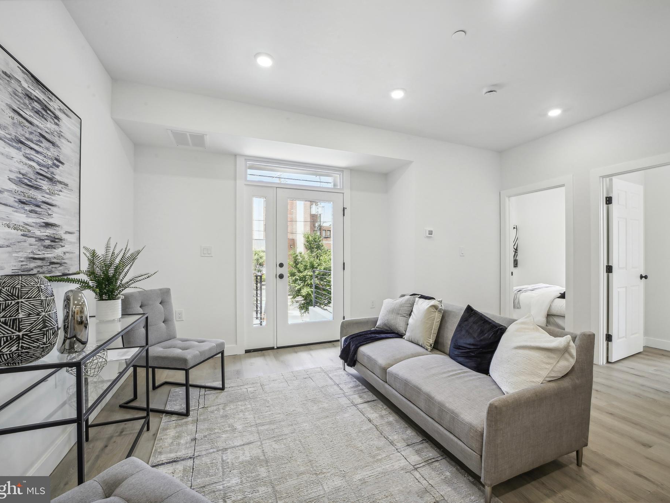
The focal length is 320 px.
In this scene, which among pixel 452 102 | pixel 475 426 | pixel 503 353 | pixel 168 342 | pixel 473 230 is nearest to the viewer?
pixel 475 426

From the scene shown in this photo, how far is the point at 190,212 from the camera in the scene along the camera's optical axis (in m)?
3.57

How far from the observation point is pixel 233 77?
2.69 meters

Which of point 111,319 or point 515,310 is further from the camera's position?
point 515,310

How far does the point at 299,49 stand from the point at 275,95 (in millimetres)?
729

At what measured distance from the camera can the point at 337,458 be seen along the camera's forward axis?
5.83 feet

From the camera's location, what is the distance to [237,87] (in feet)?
9.39

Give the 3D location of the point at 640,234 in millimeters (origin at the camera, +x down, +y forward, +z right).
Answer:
(-196, 3587, 3601)

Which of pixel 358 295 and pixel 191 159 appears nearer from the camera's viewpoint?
pixel 191 159

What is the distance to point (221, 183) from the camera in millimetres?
3695

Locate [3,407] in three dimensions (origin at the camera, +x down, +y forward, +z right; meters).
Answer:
(0.60, 1.25, -1.27)

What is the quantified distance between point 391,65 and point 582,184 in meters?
2.59

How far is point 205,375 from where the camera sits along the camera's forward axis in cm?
302

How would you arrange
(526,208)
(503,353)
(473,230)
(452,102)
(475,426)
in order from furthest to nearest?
(526,208) → (473,230) → (452,102) → (503,353) → (475,426)

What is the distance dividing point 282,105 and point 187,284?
216cm

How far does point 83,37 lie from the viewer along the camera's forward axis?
221 cm

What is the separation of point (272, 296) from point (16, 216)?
8.57 feet

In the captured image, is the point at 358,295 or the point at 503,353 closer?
the point at 503,353

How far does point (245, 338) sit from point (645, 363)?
4427 millimetres

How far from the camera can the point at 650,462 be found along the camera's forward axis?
1.69 m

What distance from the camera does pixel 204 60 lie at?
8.11 ft

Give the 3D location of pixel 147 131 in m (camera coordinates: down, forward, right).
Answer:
(-1.13, 3.02, -1.75)

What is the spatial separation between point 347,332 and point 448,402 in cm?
150
